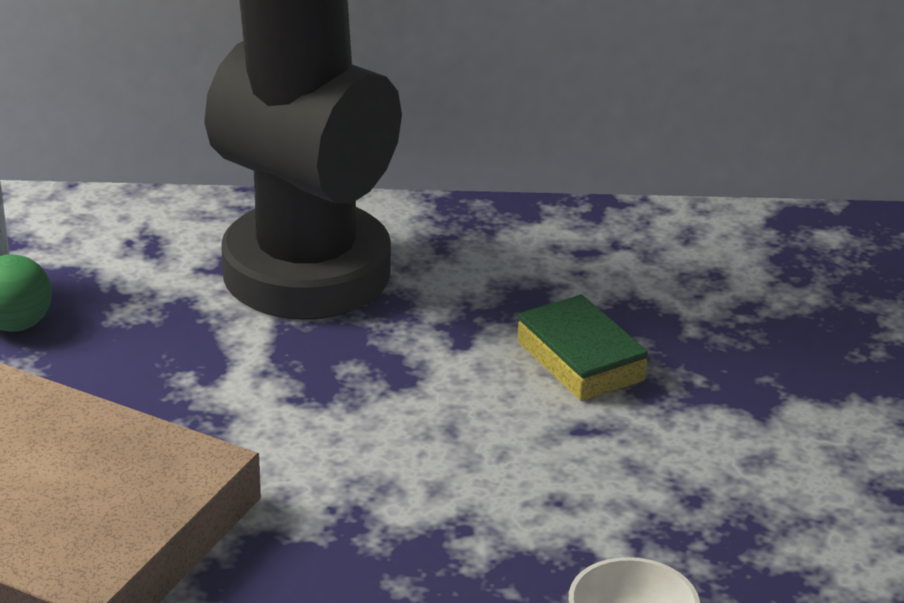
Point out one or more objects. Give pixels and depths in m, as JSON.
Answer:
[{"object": "sponge", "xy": [582, 347], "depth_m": 1.388}]

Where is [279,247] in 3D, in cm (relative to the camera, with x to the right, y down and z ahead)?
(-13.0, -4.1, 145.6)

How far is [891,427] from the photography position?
4.463ft

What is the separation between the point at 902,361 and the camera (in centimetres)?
143.0

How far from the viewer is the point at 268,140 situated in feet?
4.576

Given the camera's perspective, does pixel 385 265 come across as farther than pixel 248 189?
No

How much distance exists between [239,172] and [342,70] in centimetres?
25.7

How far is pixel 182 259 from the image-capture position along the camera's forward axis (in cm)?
152.6

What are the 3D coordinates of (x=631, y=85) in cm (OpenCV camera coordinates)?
(14.6, -17.5, 157.3)

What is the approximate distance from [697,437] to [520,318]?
0.165 metres

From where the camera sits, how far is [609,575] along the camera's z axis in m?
1.199

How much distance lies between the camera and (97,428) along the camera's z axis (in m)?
1.274

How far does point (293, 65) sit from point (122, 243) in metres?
0.263

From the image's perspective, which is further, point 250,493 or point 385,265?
point 385,265

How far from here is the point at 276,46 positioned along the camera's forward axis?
4.453 feet

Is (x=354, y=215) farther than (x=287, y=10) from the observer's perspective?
Yes

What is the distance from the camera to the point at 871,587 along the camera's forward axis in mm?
1218

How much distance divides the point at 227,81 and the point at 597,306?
328 millimetres
